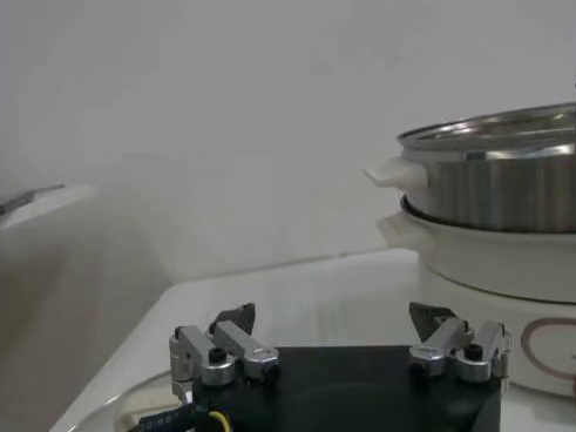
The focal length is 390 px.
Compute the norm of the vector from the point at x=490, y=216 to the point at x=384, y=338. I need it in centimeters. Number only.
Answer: 20.5
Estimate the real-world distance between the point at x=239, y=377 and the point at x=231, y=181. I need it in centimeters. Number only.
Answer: 55.6
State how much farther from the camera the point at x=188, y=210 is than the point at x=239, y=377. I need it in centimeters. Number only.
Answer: 55.3
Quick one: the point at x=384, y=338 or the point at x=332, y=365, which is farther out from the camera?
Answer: point at x=384, y=338
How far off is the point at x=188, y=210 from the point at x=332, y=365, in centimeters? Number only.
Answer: 58.9
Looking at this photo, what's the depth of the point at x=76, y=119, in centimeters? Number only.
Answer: 68.8
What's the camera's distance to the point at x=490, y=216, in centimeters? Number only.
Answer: 27.8
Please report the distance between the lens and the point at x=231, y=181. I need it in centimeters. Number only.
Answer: 69.3
